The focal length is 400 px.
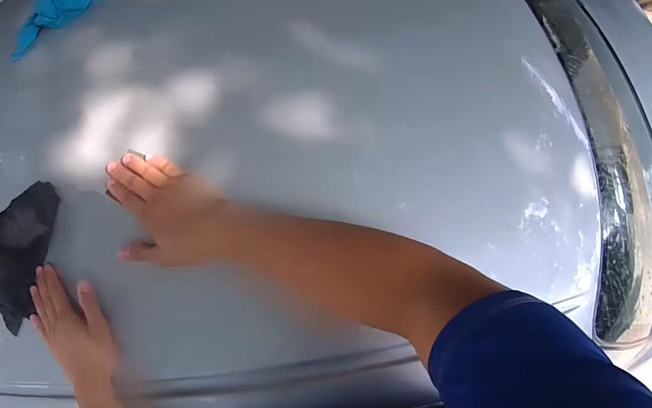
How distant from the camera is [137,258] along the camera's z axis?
424 mm

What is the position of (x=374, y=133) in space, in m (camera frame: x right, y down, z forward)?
(0.060, -0.086, 0.484)

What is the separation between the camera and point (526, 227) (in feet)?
1.58

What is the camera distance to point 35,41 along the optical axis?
559 millimetres

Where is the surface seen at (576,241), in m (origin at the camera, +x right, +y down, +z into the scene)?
(0.361, 0.044, 0.490)

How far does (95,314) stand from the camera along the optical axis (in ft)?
1.35

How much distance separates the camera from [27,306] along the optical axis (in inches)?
17.06

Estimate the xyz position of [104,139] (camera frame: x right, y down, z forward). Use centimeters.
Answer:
(-30.3, -9.5, 49.0)

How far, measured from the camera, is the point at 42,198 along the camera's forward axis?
0.47 meters

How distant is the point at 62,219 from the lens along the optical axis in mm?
467

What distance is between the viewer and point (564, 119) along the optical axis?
51.4 centimetres

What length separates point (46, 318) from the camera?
41.4 cm
